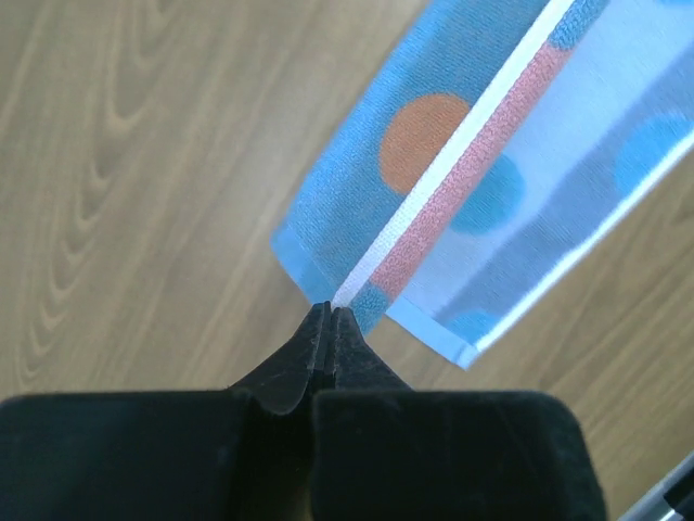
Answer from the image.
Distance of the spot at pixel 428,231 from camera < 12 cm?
No.
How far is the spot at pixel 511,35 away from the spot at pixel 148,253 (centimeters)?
Approx. 22.0 cm.
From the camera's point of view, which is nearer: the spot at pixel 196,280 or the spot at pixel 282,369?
The spot at pixel 282,369.
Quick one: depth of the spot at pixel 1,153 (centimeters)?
Approx. 23.4 cm.
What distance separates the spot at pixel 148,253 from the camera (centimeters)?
Approx. 24.6 cm.
